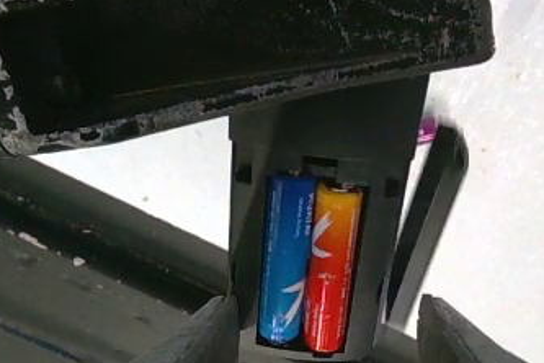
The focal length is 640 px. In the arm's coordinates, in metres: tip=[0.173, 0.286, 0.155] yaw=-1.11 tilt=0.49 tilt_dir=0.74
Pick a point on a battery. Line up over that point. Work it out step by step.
Battery: at (337, 206)
Going straight down, the gripper lands at: (327, 309)
Error right in the image ~ 0.003 m
Error up in the image ~ 0.027 m
Image right, in the arm's axes = (cos(yaw), sin(yaw)) = (cos(-1.11), sin(-1.11)) = (0.445, -0.896)
Image up, in the arm's axes = (-sin(yaw), cos(yaw)) = (0.896, 0.445)
Move = error right * image right + error up * image up = 0.003 * (0.445, -0.896) + 0.027 * (0.896, 0.445) = (0.026, 0.009) m
New position = tip + move = (0.173, 0.286) + (0.026, 0.009) = (0.199, 0.295) m
Distance to move = sqrt(0.026**2 + 0.009**2) = 0.028 m
Lined up before the move (within 0.02 m)? 0.028 >= 0.02, so no
